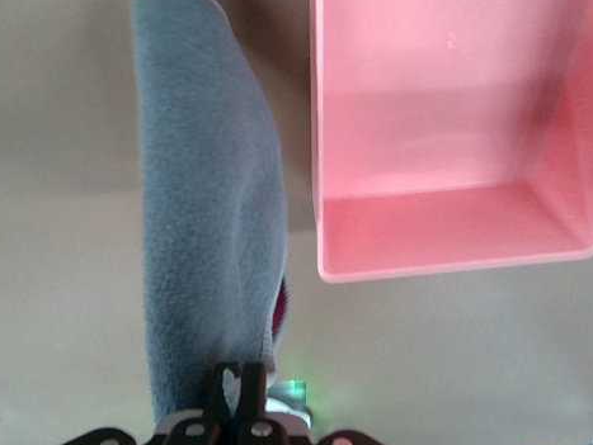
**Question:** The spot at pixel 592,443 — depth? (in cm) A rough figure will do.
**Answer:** 89 centimetres

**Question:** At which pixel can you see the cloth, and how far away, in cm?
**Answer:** 208,237, 17 centimetres

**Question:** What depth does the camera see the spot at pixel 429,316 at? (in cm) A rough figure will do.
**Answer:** 61 centimetres

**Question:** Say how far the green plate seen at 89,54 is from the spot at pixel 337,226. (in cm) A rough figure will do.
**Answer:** I don't see the green plate anywhere in the frame.

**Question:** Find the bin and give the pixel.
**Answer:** 464,225

